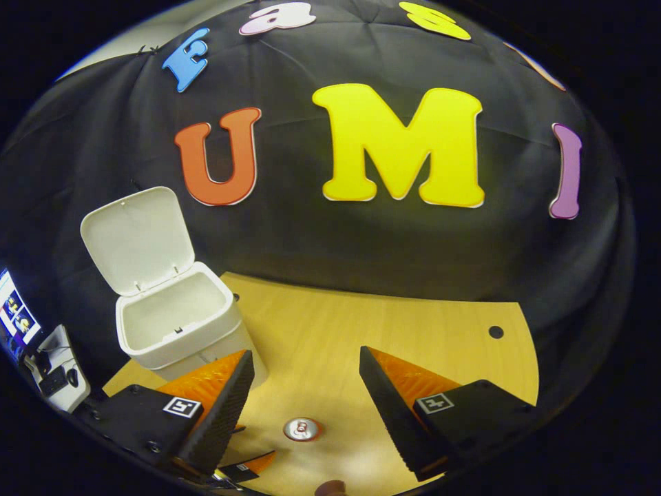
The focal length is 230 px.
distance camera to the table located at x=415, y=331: 537 millimeters
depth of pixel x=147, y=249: 304 millimeters
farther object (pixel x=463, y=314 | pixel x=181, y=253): pixel x=463, y=314
